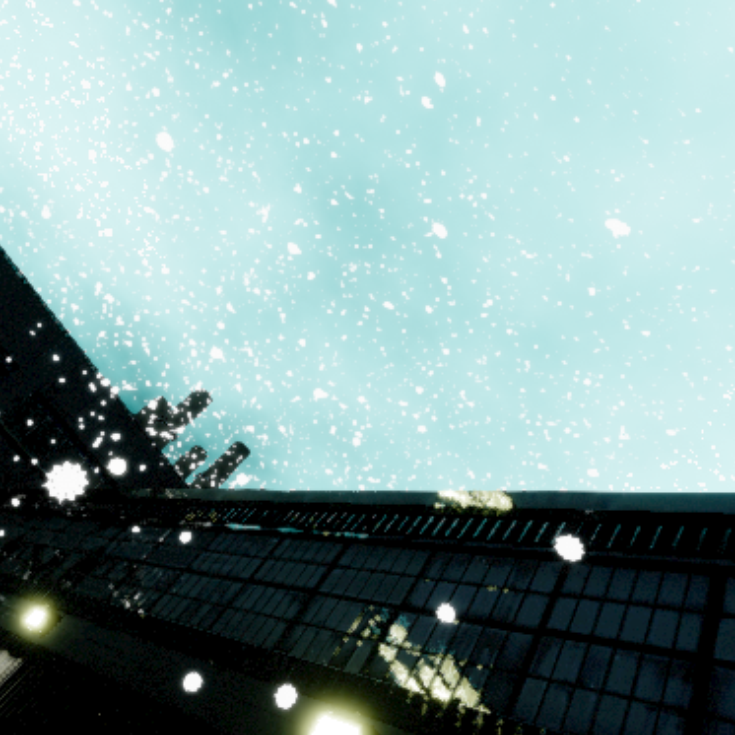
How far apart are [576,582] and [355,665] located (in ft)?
6.69

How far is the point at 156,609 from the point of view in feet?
26.7

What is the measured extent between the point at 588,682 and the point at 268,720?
2.66 meters

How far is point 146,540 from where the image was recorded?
1006cm

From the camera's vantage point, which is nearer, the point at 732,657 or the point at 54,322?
the point at 732,657

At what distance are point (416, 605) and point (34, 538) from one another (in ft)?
33.0

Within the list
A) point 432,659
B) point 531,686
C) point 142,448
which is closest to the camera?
point 531,686

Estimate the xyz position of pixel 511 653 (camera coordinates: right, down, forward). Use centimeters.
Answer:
(111, 217, 482)

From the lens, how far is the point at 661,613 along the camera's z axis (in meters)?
4.42

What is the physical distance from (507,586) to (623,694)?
1.41 m

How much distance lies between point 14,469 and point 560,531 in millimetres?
25014

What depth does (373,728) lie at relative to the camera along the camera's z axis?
461 centimetres

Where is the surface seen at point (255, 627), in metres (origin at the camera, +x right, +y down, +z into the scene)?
(-1.15, 2.71, 6.77)

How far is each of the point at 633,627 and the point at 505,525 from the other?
5.10 ft

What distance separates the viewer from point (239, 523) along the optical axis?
28.4 ft

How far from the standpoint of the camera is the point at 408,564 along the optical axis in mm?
6310

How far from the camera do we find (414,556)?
6.36 meters

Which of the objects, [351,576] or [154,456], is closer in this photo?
[351,576]

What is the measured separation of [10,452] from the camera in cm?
2514

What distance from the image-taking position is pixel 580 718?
13.5 ft

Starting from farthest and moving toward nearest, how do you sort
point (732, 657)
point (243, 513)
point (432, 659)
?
point (243, 513) > point (432, 659) > point (732, 657)

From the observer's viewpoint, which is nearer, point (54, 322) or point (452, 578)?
point (452, 578)

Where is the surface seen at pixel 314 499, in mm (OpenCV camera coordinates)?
(-626, 1602, 7820)
